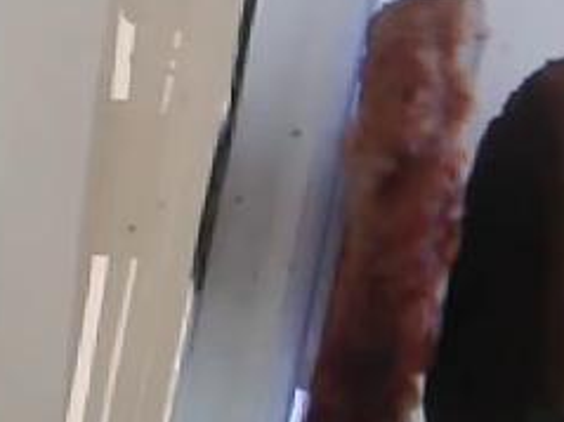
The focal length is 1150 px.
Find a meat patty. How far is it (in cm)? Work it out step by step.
Position in the image: (407, 159)
Endpoints: (335, 281), (439, 300)
Apparent span = √((439 − 335)² + (300 − 281)²) = 106 px
Actual span ≈ 1.3 cm
Depth = focal length × actual span / apparent span = 1150 × 1.3 / 106 = 14.1 cm
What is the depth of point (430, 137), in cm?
13.7
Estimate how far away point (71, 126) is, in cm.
22.4
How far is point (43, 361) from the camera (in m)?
0.23
